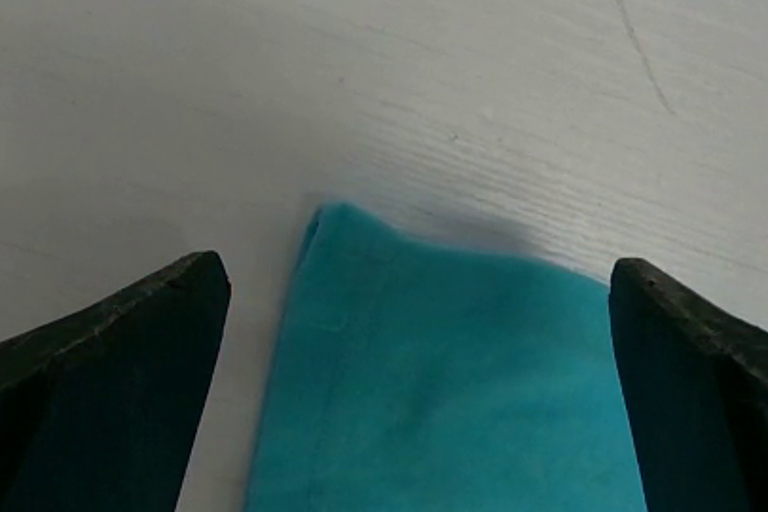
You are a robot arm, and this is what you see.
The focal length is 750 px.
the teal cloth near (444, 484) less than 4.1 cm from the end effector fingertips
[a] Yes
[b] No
[b]
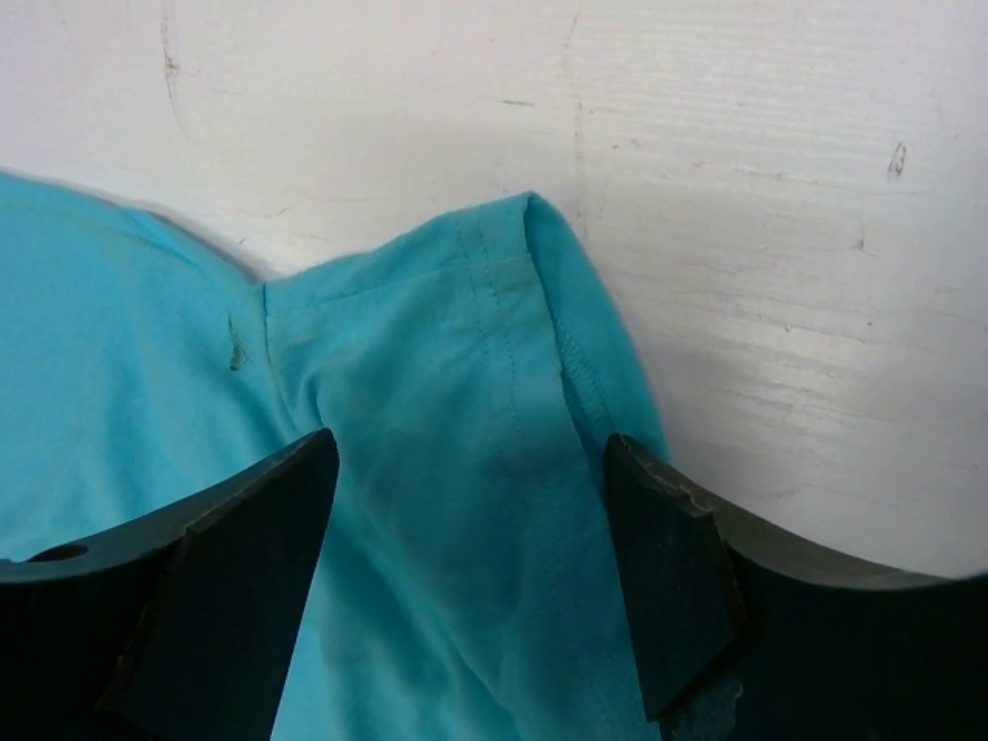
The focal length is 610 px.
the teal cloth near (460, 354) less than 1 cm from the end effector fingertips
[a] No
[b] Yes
[a]
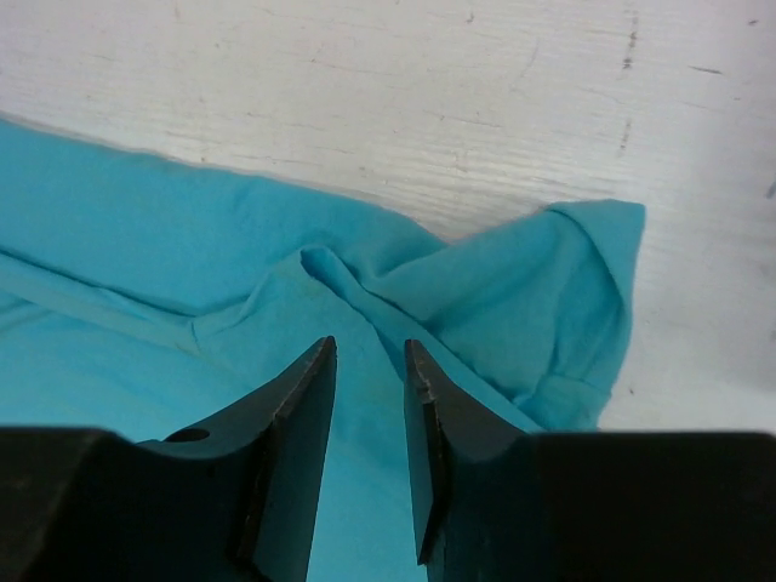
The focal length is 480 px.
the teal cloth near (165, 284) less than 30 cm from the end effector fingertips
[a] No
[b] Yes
[b]
